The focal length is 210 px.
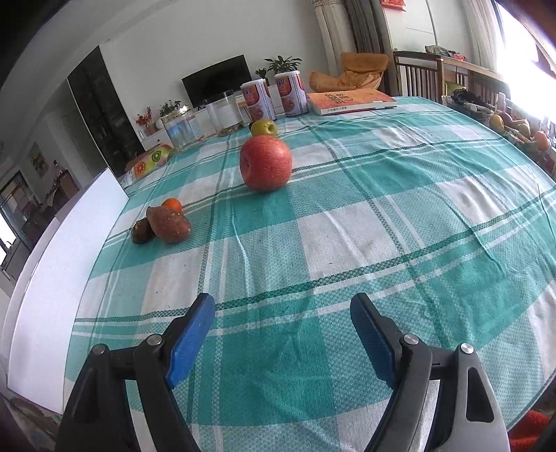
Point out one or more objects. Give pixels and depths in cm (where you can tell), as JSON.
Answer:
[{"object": "small orange", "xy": [172, 204]}, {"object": "round red apple", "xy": [266, 163], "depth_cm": 21.7}, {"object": "small green apple", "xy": [263, 127], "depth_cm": 36.2}, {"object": "teal-and-white checked tablecloth", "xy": [364, 226], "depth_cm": 18.4}, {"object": "brown sweet potato", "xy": [169, 225], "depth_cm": 22.0}]

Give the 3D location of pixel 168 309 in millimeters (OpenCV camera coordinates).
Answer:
(-106, 66, 172)

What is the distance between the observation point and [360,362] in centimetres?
11.0

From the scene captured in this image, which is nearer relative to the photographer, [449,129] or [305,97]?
[449,129]

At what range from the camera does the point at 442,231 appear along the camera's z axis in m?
0.154

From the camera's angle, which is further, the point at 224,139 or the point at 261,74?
the point at 261,74

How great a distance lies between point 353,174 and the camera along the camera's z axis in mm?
243

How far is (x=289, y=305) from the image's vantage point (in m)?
0.150

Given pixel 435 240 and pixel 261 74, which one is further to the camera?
pixel 261 74

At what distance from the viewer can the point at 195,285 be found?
0.184 metres

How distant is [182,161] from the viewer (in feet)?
1.523

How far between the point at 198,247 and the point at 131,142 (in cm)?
335.3

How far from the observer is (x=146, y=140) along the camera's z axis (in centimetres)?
237.5

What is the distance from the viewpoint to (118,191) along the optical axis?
0.379 metres

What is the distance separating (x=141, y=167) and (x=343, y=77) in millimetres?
2147

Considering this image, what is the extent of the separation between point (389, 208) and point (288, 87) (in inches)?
16.33

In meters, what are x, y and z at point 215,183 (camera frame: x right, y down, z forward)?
(-0.102, -0.087, 0.316)

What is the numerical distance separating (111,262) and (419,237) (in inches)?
15.83
